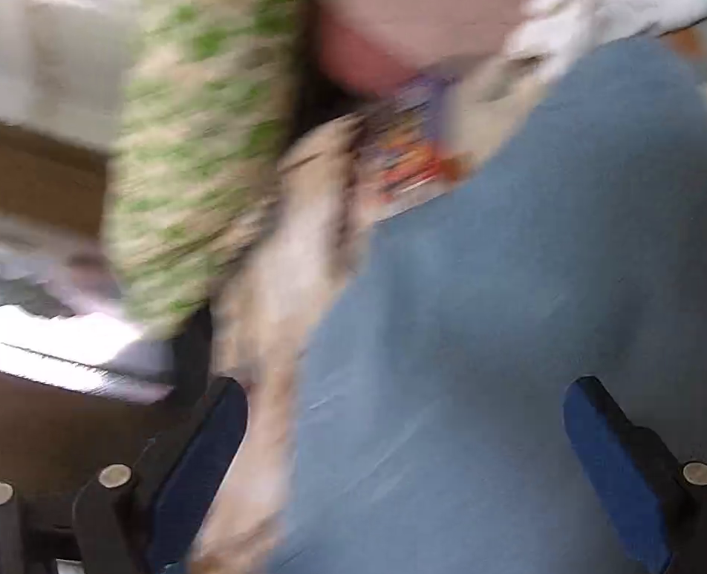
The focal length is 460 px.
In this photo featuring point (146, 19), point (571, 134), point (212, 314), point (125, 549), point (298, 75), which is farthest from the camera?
point (212, 314)

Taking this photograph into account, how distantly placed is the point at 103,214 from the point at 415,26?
1023 mm

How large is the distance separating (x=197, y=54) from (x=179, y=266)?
1.011 ft

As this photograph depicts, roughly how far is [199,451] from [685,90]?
0.176 meters

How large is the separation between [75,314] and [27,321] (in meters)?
0.134

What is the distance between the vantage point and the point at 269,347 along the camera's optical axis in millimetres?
450

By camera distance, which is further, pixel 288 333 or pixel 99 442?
pixel 99 442

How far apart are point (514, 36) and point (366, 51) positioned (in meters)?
0.113

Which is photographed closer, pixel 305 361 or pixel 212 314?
pixel 305 361

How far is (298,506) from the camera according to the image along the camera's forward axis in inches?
10.22

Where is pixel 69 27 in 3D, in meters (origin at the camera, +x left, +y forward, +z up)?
(0.589, 0.679, 0.496)

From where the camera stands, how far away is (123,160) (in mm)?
438

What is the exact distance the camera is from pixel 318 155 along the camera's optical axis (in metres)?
0.379

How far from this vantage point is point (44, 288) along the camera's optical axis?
94.1cm

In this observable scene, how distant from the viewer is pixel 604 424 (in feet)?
0.288

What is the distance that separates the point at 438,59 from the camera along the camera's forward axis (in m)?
0.280

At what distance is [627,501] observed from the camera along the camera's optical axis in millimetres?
72

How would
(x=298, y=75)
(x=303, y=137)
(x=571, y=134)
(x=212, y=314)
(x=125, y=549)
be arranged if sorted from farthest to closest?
(x=212, y=314) > (x=303, y=137) > (x=298, y=75) > (x=571, y=134) > (x=125, y=549)

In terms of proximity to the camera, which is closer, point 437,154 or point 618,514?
point 618,514

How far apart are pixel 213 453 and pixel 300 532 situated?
19.2 cm

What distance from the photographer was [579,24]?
0.177 metres

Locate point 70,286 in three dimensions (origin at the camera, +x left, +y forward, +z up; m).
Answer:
(0.702, 0.978, -0.011)

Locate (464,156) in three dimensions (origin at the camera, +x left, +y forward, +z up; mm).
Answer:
(-66, 262, 78)
